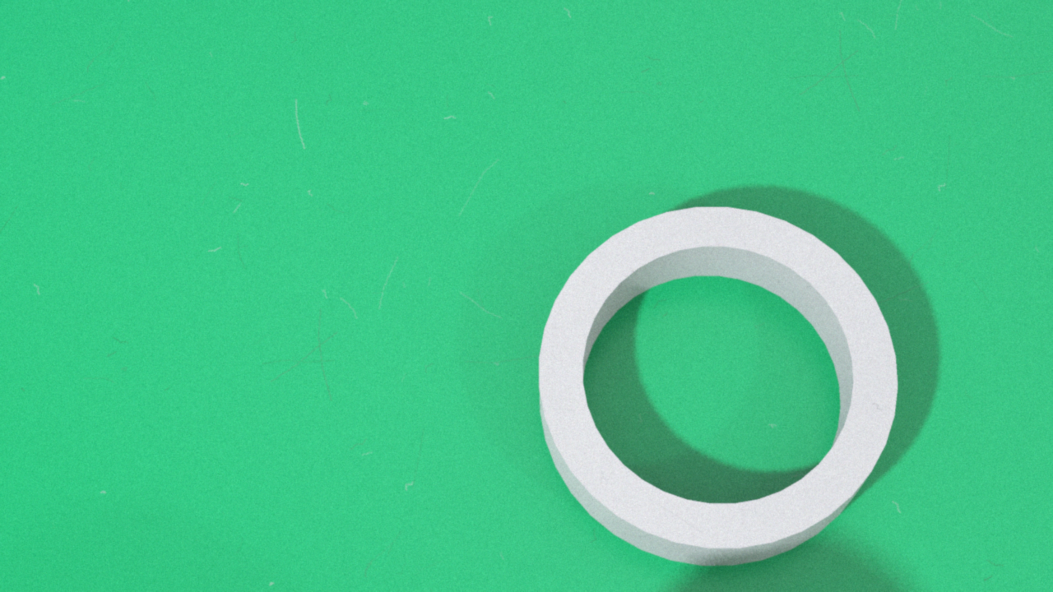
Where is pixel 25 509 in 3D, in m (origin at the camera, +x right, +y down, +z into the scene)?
(-0.145, 0.062, 0.510)

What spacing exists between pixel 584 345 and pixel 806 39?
0.438ft

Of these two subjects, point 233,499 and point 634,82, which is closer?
point 233,499

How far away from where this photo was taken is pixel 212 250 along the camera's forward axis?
537mm

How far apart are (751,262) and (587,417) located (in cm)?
7.0

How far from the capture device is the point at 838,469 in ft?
1.594

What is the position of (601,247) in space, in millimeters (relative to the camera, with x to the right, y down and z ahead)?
(22, -14, 510)

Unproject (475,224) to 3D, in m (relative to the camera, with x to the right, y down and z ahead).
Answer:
(-0.015, -0.022, 0.539)

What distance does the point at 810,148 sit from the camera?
0.546 meters

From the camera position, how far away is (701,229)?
51.1cm

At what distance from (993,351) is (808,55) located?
11.0cm

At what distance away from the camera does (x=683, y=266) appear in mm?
523

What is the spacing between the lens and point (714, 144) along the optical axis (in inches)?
21.52

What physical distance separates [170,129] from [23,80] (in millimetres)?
51

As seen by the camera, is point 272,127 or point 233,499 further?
point 272,127

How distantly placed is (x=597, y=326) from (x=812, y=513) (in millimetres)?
84

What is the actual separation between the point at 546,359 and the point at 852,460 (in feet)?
0.293

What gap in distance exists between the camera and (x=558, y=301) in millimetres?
504

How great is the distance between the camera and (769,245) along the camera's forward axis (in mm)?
509

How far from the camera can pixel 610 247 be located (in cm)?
51.0
